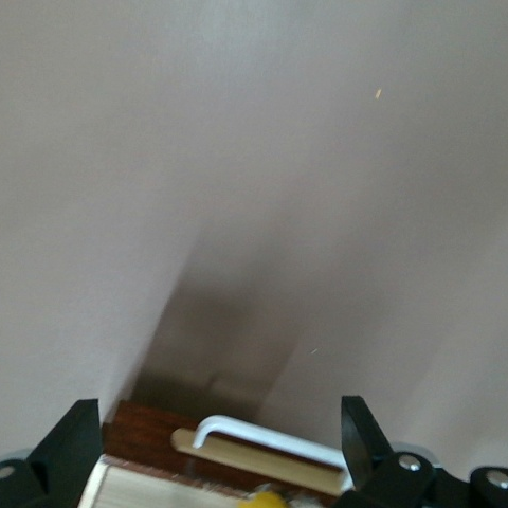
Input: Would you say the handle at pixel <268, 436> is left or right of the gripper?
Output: The answer is right.
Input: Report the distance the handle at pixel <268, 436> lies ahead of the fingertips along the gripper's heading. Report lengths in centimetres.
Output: It's 21.1 centimetres.
